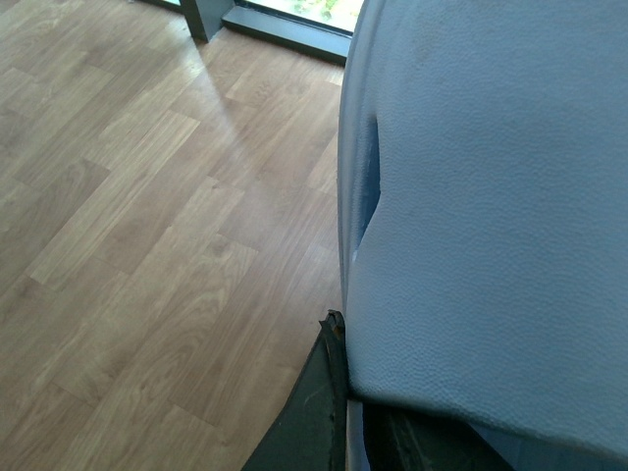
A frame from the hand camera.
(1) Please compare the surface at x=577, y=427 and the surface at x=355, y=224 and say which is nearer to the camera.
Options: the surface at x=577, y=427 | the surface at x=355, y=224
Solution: the surface at x=577, y=427
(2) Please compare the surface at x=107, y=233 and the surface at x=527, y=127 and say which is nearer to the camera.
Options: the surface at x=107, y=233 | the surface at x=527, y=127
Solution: the surface at x=527, y=127
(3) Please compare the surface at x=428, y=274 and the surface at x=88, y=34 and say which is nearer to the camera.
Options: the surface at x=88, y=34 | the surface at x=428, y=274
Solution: the surface at x=428, y=274
